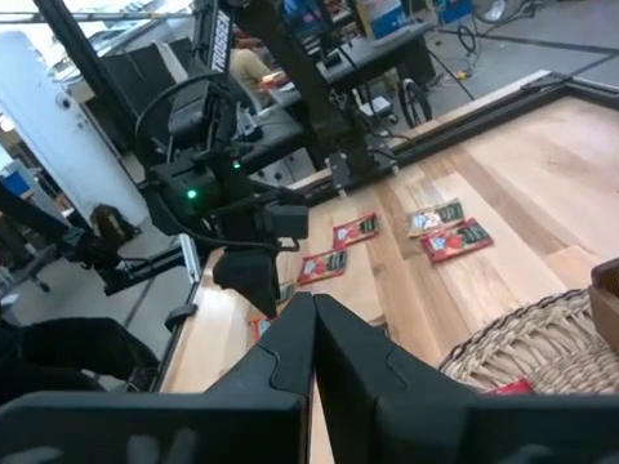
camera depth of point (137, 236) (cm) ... 428.8
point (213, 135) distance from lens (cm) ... 45.4
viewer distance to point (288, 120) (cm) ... 130.5
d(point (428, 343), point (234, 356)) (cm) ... 25.5
